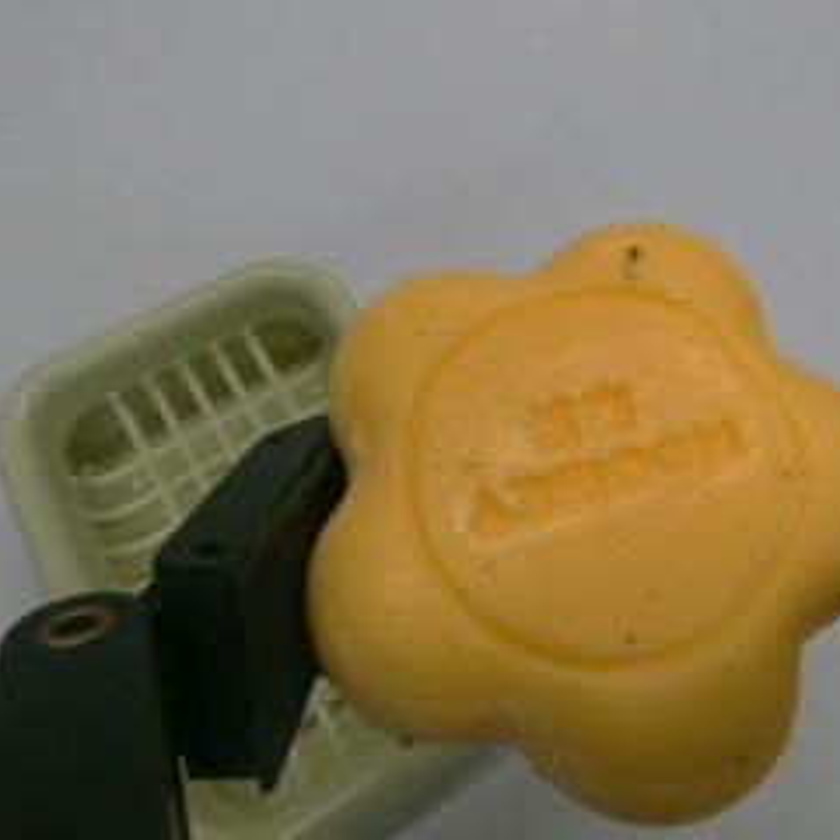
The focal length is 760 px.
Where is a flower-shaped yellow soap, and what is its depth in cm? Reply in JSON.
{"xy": [621, 516], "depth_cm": 6.7}
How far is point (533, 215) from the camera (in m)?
0.239
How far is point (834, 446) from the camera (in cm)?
7.1
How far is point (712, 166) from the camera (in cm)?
25.2
